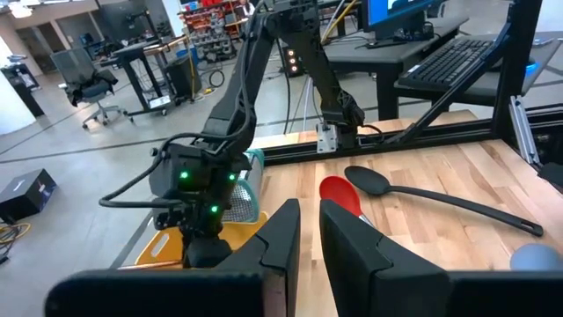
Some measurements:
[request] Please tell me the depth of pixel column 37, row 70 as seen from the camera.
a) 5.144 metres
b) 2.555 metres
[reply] a) 5.144 metres
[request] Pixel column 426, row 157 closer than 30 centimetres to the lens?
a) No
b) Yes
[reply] a) No
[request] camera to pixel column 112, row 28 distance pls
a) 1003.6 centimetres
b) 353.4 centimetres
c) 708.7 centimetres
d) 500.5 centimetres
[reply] b) 353.4 centimetres
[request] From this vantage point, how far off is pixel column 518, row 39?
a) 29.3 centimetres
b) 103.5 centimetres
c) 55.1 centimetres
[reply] c) 55.1 centimetres
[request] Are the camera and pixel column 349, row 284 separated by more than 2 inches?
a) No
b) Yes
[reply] b) Yes
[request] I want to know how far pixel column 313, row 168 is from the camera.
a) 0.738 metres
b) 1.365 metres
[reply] a) 0.738 metres
